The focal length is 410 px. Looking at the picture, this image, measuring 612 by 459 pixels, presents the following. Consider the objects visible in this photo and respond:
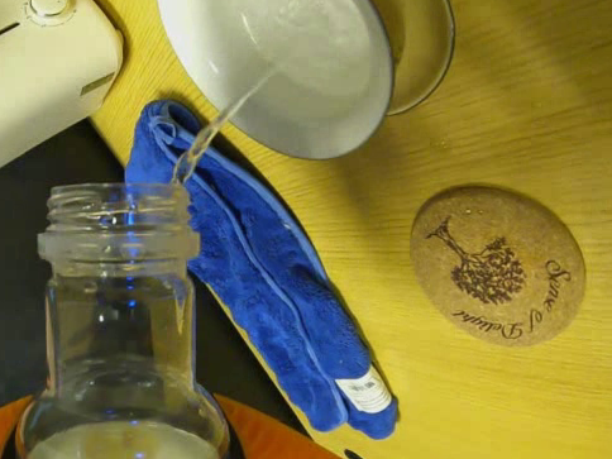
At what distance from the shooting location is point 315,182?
0.246m

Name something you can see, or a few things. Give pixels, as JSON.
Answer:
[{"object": "teacup", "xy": [275, 37]}, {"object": "wooden table", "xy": [594, 77]}, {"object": "cork coaster", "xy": [496, 266]}, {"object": "tilted water bottle", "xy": [122, 382]}]

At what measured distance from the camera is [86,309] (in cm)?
8.0

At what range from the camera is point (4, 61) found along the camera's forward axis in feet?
0.582

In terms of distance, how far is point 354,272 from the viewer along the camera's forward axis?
0.278m

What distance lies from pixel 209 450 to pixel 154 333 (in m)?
0.039

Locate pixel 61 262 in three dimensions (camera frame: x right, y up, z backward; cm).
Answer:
(-5.4, -0.9, -7.8)

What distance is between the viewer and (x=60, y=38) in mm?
200

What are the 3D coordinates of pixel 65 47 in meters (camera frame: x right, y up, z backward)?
(-0.143, 0.141, -0.205)

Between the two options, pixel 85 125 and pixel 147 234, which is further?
pixel 85 125

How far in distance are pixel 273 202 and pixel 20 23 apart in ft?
0.715

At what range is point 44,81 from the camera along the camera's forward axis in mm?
205

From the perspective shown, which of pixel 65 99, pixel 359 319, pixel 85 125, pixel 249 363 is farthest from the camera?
pixel 249 363

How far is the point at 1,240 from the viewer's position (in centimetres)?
32.7

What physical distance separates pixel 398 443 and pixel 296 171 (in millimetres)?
393

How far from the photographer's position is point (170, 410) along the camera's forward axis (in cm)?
8.7

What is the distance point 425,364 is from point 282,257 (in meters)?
0.148

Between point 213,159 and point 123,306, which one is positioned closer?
point 123,306
